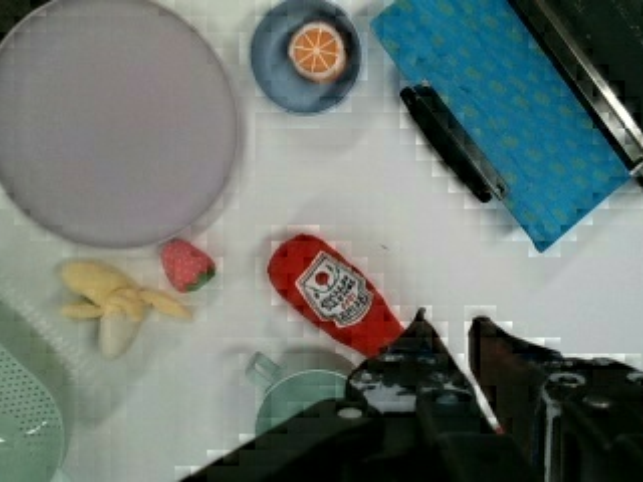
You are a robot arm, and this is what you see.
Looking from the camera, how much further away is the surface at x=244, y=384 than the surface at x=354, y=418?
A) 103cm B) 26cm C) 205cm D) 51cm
D
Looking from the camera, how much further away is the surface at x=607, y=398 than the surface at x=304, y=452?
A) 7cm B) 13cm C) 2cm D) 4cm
C
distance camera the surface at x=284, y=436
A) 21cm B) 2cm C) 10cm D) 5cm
C
